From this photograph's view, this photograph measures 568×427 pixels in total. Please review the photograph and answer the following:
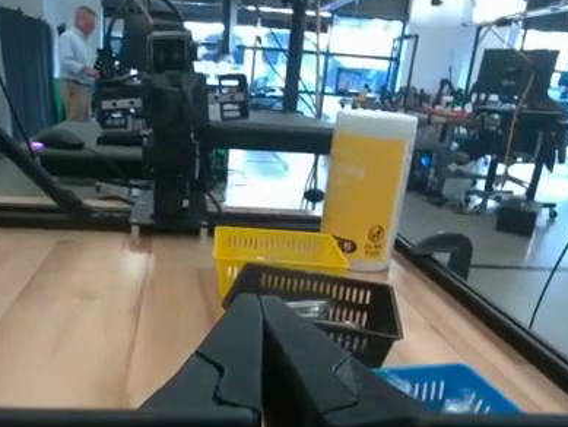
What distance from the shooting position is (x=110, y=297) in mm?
508

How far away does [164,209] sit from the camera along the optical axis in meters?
0.74

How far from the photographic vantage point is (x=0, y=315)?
0.44m

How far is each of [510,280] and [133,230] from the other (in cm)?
294.3

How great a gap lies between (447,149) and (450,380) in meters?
4.67

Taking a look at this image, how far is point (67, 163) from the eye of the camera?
3.197 feet

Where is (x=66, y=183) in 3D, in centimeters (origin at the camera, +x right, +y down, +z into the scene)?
(-48.2, -6.7, 99.8)

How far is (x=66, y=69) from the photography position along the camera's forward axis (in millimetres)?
4453

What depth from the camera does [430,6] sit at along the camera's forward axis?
493.9 cm

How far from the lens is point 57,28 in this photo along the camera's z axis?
4.42m

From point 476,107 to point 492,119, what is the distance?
16.8cm

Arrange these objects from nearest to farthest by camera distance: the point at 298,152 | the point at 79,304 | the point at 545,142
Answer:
1. the point at 79,304
2. the point at 298,152
3. the point at 545,142

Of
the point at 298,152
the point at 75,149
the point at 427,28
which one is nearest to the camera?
the point at 75,149

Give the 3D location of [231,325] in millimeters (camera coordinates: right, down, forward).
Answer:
(-10, 21, 86)

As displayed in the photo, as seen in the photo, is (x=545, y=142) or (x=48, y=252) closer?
(x=48, y=252)

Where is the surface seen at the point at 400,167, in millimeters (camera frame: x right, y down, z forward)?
(150, -59, 650)

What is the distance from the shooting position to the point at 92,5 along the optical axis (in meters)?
4.46

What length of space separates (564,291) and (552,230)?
4.555 feet

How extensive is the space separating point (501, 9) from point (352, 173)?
510.7cm

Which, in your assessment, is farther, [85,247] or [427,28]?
[427,28]

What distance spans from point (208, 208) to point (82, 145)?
38.7cm

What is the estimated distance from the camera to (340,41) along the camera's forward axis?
4938 mm

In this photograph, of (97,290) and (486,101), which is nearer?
(97,290)
